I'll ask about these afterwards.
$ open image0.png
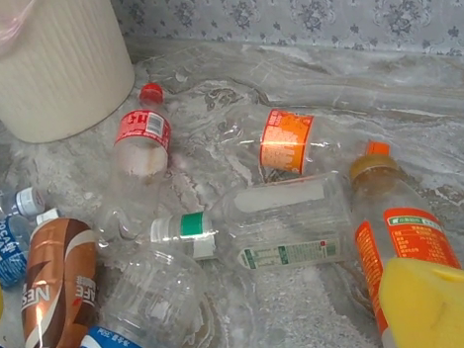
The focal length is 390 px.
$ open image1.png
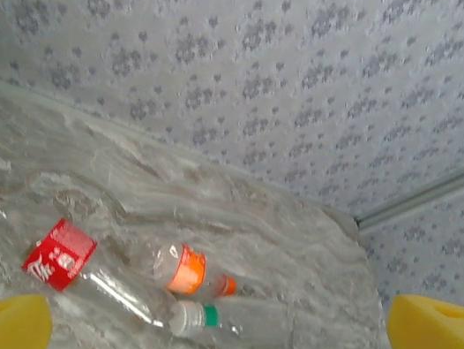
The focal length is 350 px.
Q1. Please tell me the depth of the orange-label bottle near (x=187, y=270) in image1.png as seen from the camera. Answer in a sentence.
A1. The camera's distance to the orange-label bottle near (x=187, y=270) in image1.png comes out to 416mm.

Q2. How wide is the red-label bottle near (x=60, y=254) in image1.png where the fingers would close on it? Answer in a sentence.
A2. The real width of the red-label bottle near (x=60, y=254) in image1.png is roughly 47mm.

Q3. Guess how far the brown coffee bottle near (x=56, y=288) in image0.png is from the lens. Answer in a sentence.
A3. The camera's distance to the brown coffee bottle near (x=56, y=288) in image0.png comes out to 304mm.

